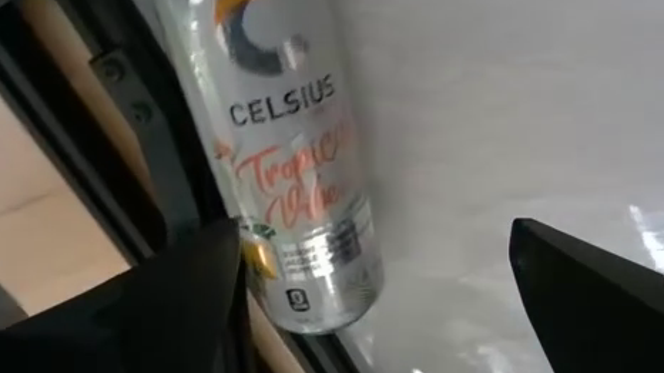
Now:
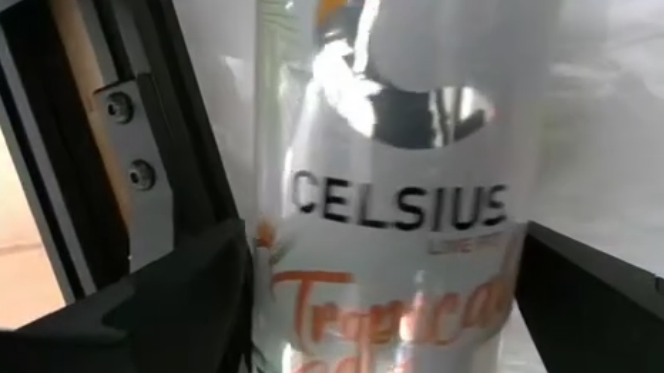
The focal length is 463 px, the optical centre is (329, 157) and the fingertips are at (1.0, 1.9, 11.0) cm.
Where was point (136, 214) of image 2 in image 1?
[143, 140]
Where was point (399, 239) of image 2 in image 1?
[293, 118]
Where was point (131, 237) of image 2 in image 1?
[142, 161]
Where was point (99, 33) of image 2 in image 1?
[77, 19]
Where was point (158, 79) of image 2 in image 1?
[133, 45]
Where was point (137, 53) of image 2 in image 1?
[114, 28]
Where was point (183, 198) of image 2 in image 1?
[174, 124]
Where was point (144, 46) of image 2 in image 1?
[117, 23]
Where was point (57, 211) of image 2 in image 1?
[74, 157]
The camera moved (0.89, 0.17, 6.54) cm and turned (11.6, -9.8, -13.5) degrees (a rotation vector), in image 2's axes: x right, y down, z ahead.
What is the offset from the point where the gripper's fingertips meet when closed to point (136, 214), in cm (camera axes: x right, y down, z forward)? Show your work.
Same point in image 1: (143, 140)
Lens distortion: small
Corrected for the turn = (143, 140) rotated by (-11.6, 9.8, 13.5) degrees = (227, 200)
Shift in x = 227 - 136 = 91 px
Pixels from centre = 227 - 329 = -102 px
Depth = (focal length * move right - pixels from centre * move ahead) / shift = (463 * 0.89 - (-102) * 6.54) / 91 = (412.07 - (-667.08)) / 91 = 1079.15 / 91 = 11.9 cm
Right of the camera = (x - centre x) * depth / focal length = (136 - 329) * 11.9 / 463 = -5.0 cm
Down from the camera = (y - centre y) * depth / focal length = (214 - 157) * 11.9 / 463 = 1.5 cm
Offset = (right, down, depth) - fingertips = (-5.0, 1.5, 11.9) - (1.0, 1.9, 11.0) = (-6.0, -0.4, 0.9) cm
Between the fingers? no
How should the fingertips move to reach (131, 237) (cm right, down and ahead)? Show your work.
Same point in image 1: (142, 161)
Lens distortion: small
Corrected for the turn = (142, 161) rotated by (-11.6, 9.8, 13.5) degrees = (220, 219)
Shift in x = 220 - 131 = 89 px
Pixels from centre = 220 - 329 = -109 px
Depth = (focal length * move right - pixels from centre * move ahead) / shift = (463 * 0.89 - (-109) * 6.54) / 89 = (412.07 - (-712.86)) / 89 = 1124.93 / 89 = 12.6 cm
Right of the camera = (x - centre x) * depth / focal length = (131 - 329) * 12.6 / 463 = -5.4 cm
Down from the camera = (y - centre y) * depth / focal length = (237 - 157) * 12.6 / 463 = 2.2 cm
Offset = (right, down, depth) - fingertips = (-5.4, 2.2, 12.6) - (1.0, 1.9, 11.0) = (-6.4, 0.3, 1.6) cm
Between the fingers? no
